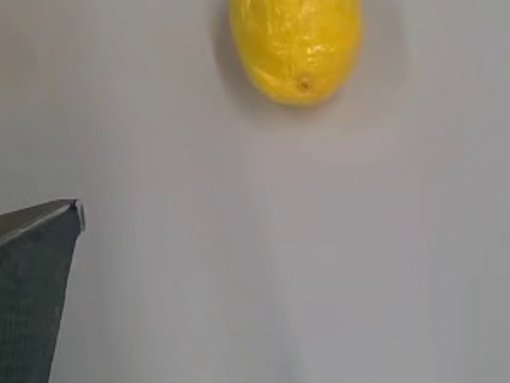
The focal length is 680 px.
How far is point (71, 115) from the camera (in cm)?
26.9
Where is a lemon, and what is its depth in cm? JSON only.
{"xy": [297, 26], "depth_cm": 23.8}
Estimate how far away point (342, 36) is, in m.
0.24
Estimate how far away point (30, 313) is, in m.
0.08
